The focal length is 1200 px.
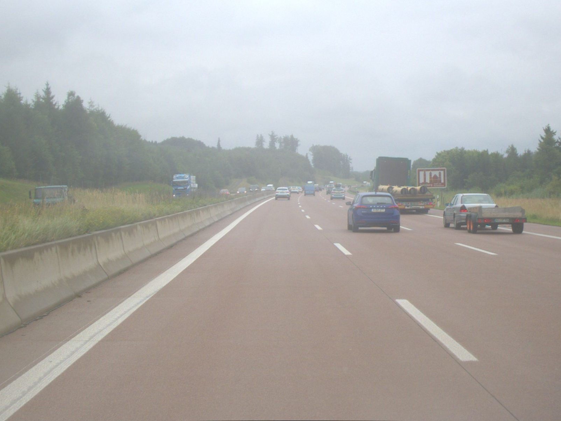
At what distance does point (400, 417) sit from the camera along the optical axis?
322 inches

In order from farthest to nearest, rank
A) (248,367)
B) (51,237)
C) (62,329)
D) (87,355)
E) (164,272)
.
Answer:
(164,272) > (51,237) > (62,329) > (87,355) > (248,367)

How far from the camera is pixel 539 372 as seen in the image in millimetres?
10362

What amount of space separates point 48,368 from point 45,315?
146 inches

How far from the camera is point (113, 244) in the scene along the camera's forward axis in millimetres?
21070

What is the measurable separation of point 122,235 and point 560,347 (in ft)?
39.2

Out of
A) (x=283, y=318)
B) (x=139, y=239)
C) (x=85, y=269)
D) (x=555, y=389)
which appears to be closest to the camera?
(x=555, y=389)

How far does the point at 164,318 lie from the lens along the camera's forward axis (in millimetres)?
14583

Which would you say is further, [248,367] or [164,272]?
[164,272]

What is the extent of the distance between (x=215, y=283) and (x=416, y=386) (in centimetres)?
1036

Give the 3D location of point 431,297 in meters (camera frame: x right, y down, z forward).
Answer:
(2.18, 1.25, 17.35)

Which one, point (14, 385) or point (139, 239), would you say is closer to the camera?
point (14, 385)

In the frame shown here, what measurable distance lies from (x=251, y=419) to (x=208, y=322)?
20.2 feet

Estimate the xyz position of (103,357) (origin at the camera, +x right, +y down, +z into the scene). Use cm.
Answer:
(-162, 133, 1099)

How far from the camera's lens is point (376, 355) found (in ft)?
37.2

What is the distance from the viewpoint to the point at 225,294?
17981 millimetres

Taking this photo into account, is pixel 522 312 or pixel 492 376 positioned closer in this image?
pixel 492 376

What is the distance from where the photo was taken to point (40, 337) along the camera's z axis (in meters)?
12.6

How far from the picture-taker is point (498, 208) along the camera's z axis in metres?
40.9

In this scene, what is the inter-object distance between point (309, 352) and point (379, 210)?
3057cm

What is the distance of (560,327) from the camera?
13.6m

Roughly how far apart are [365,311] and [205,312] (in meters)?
2.07

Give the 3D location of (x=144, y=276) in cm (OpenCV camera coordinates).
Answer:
(-241, 117, 2138)
